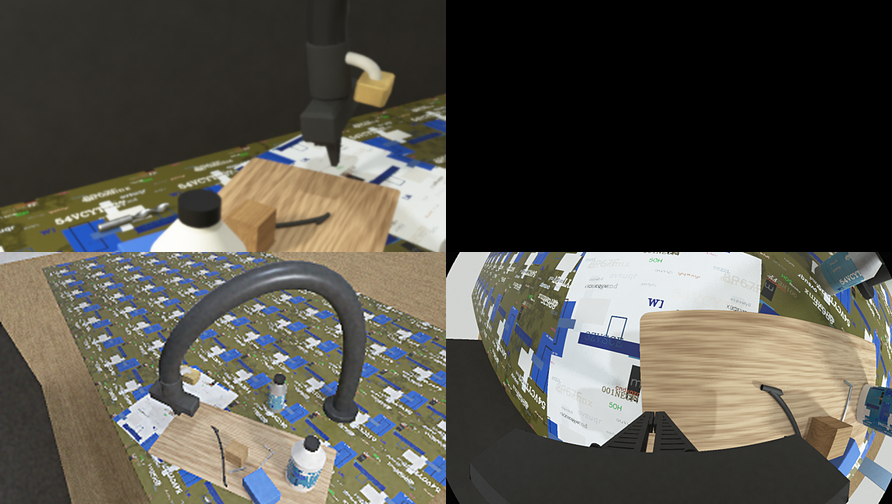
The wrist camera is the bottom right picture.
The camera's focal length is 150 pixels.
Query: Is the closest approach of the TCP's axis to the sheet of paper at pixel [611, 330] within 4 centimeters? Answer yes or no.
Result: no
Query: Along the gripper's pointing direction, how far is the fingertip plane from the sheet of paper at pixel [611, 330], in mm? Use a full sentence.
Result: Measured along the approach axis, the fingertips are short of the sheet of paper at pixel [611, 330] by 40 millimeters.
